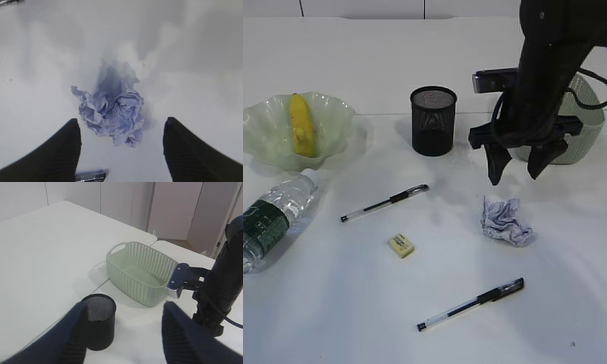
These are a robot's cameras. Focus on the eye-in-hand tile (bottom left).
[request] Estimate how far the pen holder seen at column 97, row 320 lies from the basket seen at column 141, row 272 in the physical scene.
[reply] 32.4 cm
[request] From point column 118, row 195, how far is point column 56, row 187?
[reply] 58.3 cm
[request] Who's closer to the camera, the pen holder seen at column 97, row 320 or the basket seen at column 141, row 272?
[reply] the pen holder
[request] How far into the scene is point column 7, row 284, counting from the camera?
[reply] 66.4 cm
[request] Give me the depth of point column 130, row 342.
[reply] 54.1 cm
